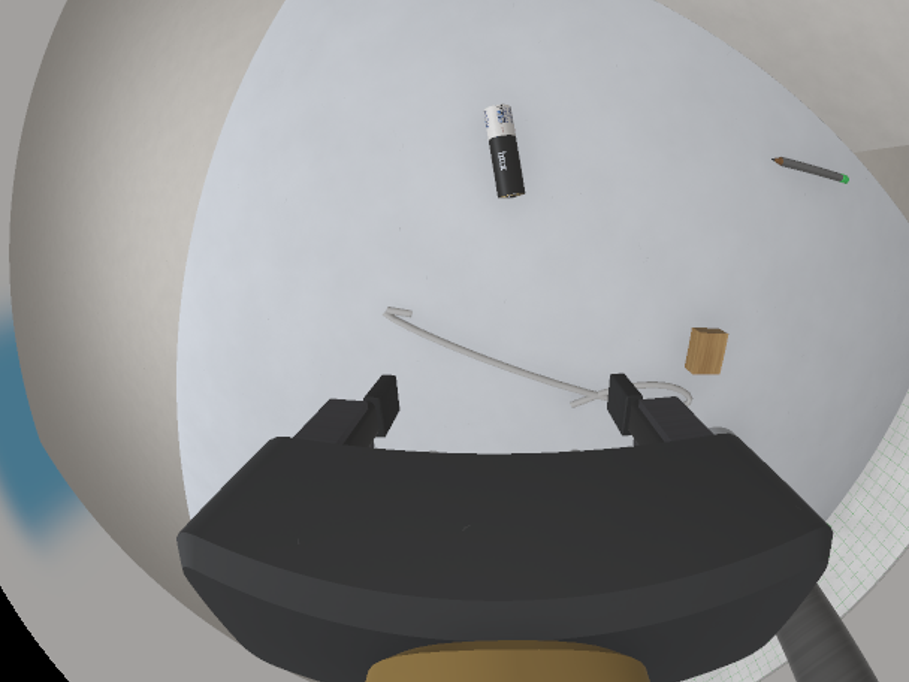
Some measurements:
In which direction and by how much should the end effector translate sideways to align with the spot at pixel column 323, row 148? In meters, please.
0.16 m to the left.

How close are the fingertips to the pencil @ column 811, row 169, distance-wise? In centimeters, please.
Approximately 35 cm.

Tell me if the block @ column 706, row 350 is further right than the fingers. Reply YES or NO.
YES.

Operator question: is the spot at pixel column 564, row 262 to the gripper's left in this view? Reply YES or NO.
NO.

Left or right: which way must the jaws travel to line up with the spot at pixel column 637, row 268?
Right.

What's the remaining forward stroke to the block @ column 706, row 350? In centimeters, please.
Approximately 11 cm.

